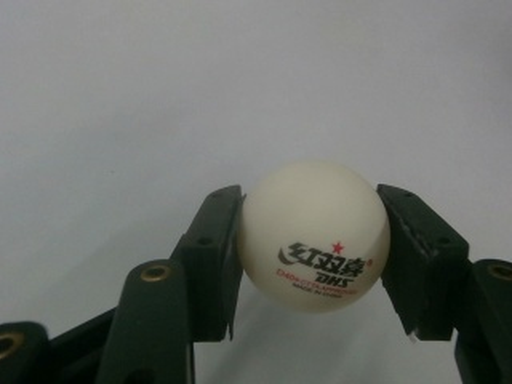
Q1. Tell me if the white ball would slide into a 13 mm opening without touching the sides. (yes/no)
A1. no

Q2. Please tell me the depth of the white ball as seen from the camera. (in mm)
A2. 68 mm

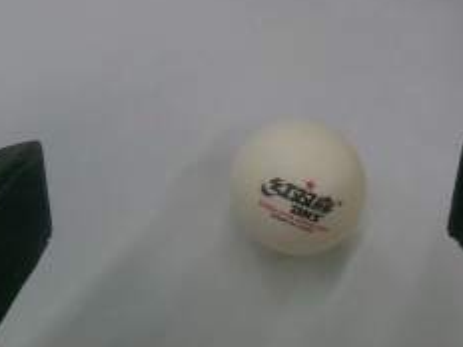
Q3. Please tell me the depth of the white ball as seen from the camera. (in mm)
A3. 112 mm

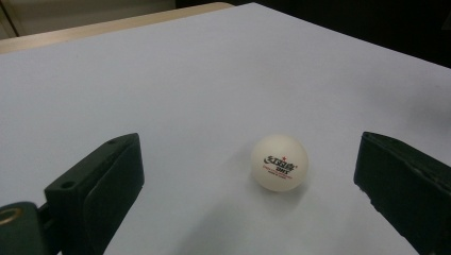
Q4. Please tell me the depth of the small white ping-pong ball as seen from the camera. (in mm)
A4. 144 mm

